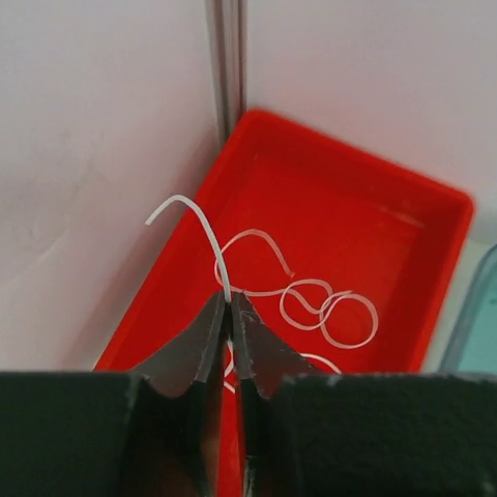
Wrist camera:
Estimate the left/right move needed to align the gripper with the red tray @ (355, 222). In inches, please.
About 6.8 inches right, I think.

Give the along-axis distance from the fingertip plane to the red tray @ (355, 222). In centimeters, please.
27.4 centimeters more.

